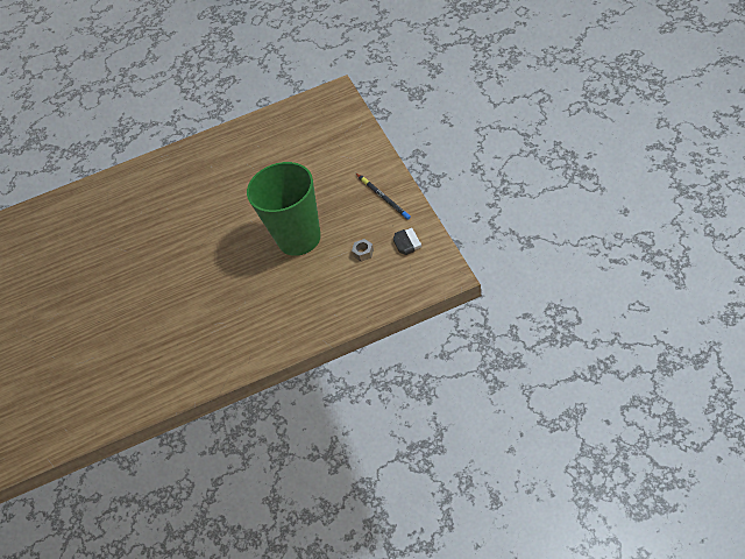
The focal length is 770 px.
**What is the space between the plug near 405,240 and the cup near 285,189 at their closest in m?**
0.10 metres.

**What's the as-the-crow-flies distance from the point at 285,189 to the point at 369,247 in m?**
0.14 metres.

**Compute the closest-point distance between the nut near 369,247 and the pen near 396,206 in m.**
0.07 metres.

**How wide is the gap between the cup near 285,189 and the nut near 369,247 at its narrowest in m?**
0.05 metres.

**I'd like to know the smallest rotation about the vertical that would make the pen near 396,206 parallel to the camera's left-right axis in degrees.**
52 degrees.

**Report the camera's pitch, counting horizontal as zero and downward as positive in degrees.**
52 degrees.

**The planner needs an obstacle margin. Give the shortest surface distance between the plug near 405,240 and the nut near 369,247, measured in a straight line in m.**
0.03 metres.

